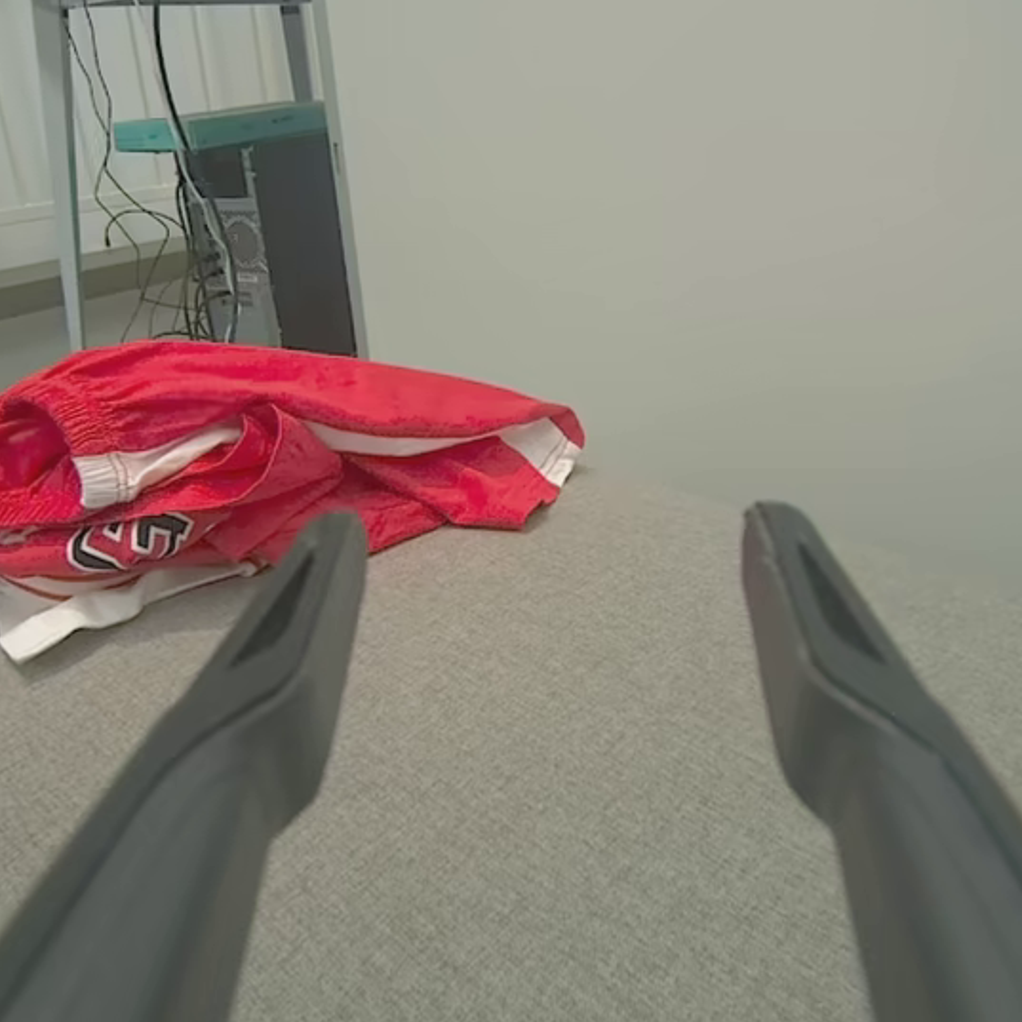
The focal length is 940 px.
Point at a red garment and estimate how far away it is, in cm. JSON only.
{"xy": [155, 459], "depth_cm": 37.4}
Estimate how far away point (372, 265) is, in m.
1.010
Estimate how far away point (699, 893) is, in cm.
25.0
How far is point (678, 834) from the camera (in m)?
0.270
